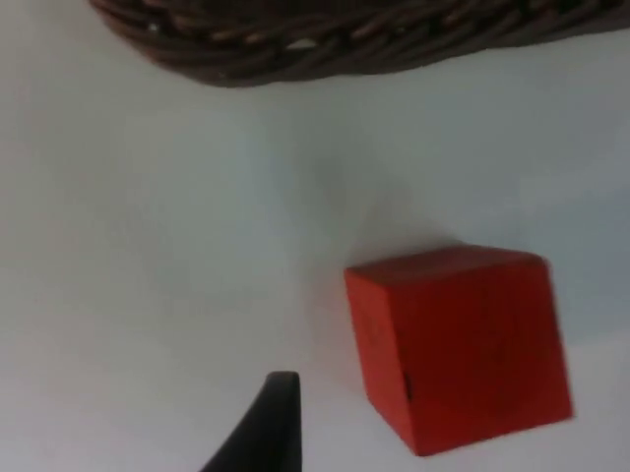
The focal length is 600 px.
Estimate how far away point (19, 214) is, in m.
0.19
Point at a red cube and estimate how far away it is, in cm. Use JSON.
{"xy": [458, 336], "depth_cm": 16.7}
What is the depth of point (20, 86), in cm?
19.2
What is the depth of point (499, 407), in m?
0.17
